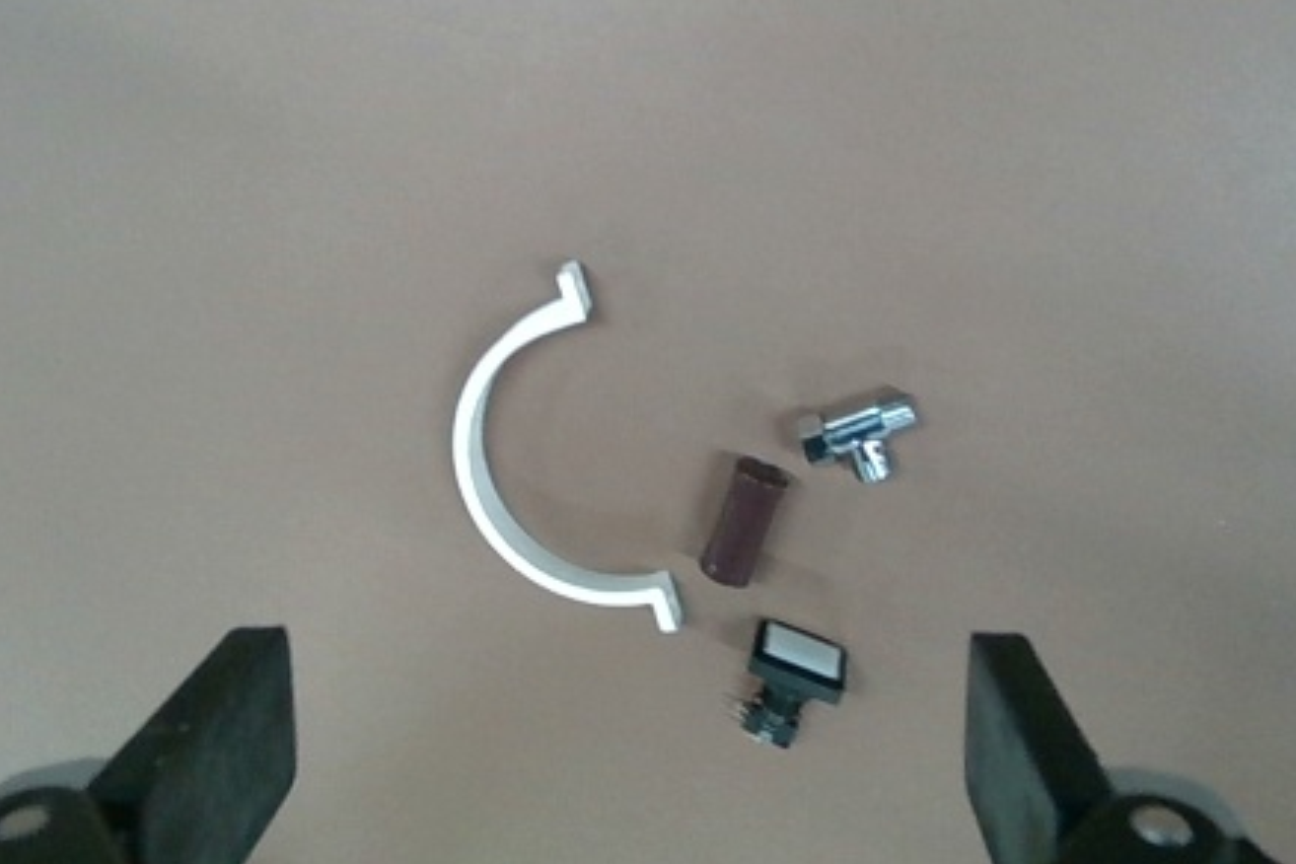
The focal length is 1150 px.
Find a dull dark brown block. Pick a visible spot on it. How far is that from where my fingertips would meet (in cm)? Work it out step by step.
Where the fingertips would meet: pixel (629, 697), depth ≈ 16.4 cm
Dull dark brown block: pixel (744, 525), depth ≈ 58.3 cm
Ahead = object depth - fingertip depth = 58.3 - 16.4 = 41.9 cm
Right of the fingertips ≈ 3.2 cm
Down from the fingertips ≈ 7.0 cm
Total distance = √(ahead² + right² + down²) = √(41.9² + 3.2² + 7.0²) = 42.6 cm
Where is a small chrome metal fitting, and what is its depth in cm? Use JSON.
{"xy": [862, 430], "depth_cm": 57.6}
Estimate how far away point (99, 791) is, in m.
0.11
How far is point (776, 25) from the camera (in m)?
0.56
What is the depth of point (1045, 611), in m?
0.60
